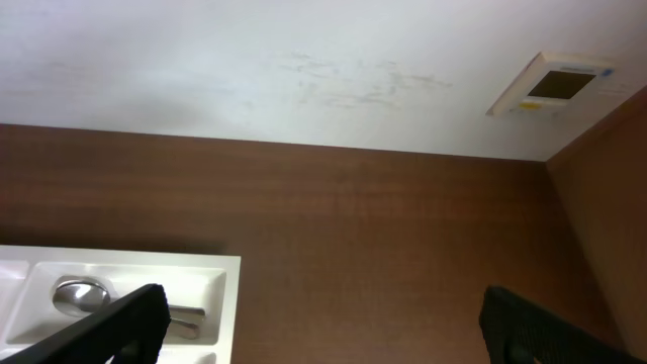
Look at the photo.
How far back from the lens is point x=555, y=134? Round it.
Roughly 0.64 m
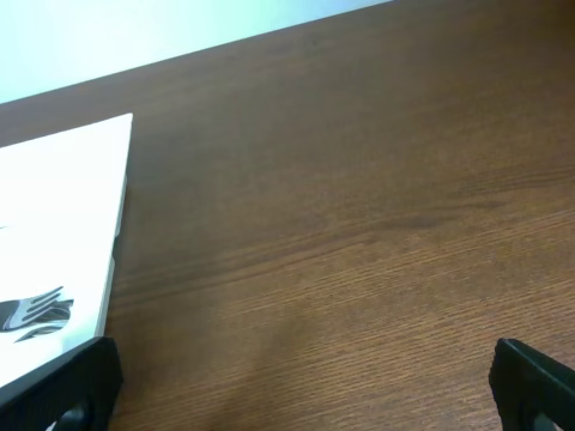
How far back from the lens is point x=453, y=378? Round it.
Roughly 0.21 m
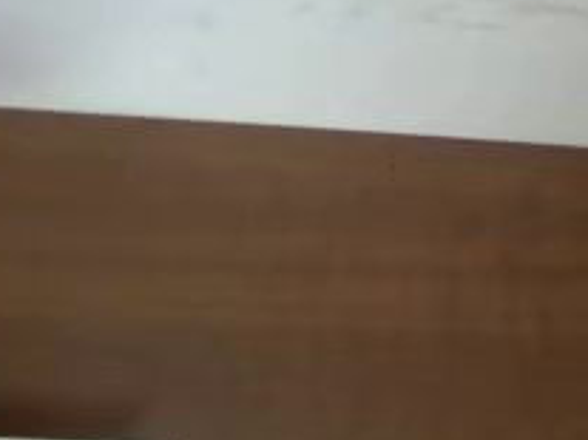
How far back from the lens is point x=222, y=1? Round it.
Roughly 0.54 m
